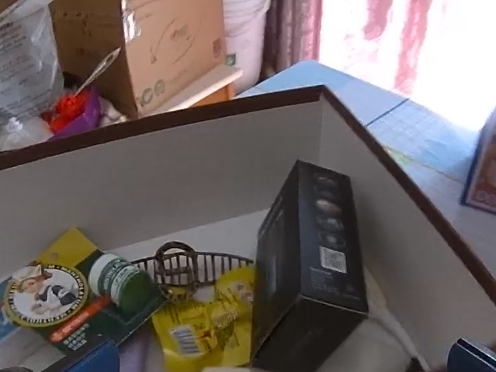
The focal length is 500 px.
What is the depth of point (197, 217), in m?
0.42
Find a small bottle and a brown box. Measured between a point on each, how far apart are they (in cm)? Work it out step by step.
Small bottle: at (130, 289), depth ≈ 32.5 cm
Brown box: at (164, 9), depth ≈ 109.8 cm
Gap across the image ≈ 57.9 cm
Depth gap = 109.8 - 32.5 = 77.3 cm
Total distance = √(gap across the image² + depth gap²) = √(57.9² + 77.3²) = 96.6 cm
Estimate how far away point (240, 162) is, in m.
0.40
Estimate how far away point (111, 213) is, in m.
0.39
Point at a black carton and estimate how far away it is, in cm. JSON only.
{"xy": [309, 264], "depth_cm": 28.3}
